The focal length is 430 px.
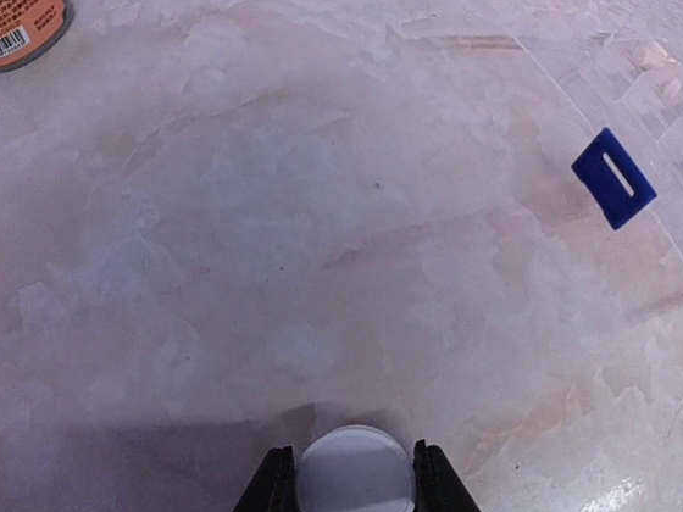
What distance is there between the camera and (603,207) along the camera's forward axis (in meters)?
0.113

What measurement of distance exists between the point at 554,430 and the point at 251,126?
5.22 inches

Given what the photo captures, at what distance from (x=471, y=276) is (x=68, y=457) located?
0.127 metres

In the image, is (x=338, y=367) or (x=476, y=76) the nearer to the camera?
(x=338, y=367)

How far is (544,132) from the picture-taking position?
145 mm

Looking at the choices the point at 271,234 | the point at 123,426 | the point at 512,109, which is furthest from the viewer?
the point at 512,109

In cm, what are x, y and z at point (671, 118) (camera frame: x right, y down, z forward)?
(16.0, -6.7, 15.9)

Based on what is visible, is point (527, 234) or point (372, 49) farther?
point (372, 49)

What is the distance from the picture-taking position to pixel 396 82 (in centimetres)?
14.7

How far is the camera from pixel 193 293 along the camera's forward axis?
11.4 cm

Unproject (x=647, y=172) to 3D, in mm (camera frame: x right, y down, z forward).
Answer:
(125, -34, 144)

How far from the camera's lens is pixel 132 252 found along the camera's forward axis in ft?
0.383

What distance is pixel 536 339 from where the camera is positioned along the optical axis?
0.380 ft

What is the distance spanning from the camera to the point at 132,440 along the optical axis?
0.098 meters

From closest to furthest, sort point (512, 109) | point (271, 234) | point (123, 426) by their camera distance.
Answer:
point (123, 426), point (271, 234), point (512, 109)

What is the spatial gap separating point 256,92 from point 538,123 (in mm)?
104

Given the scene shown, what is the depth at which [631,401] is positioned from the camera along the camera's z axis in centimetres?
11.0

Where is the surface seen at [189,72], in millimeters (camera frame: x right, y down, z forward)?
(-56, -67, 142)

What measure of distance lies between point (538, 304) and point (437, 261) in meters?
0.034

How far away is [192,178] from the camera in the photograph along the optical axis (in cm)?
12.6

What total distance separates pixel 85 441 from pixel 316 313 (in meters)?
0.075

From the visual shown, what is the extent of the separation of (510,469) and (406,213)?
80 mm

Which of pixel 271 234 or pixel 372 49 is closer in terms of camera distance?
pixel 271 234
